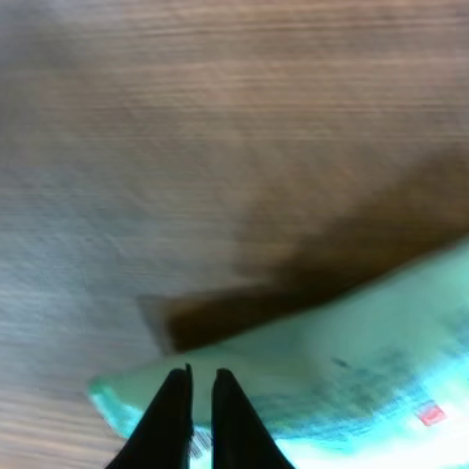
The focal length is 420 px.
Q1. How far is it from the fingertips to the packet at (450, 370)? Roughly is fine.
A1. 2 inches

